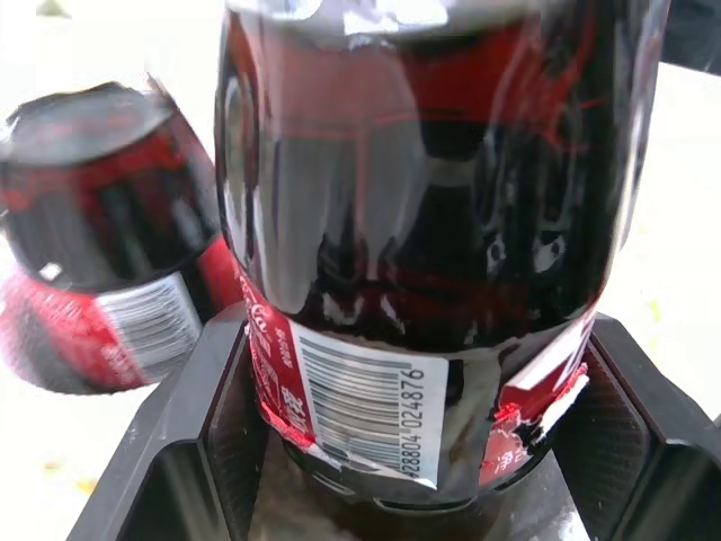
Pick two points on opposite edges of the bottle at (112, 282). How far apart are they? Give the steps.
True size ~ 5.6 cm
Edge pixels: (70, 91), (136, 386)
Apparent size = sqrt((136 - 70)**2 + (386 - 91)**2) = 302 px
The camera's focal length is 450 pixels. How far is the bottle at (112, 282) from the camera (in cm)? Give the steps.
Distance = focal length * true size / apparent size = 450 * 5.6 / 302 = 8.3 cm
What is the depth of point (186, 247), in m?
0.083
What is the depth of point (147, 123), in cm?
7.7
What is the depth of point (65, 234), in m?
0.075
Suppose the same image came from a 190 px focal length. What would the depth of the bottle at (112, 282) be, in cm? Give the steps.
Distance = focal length * true size / apparent size = 190 * 5.6 / 302 = 3.5 cm
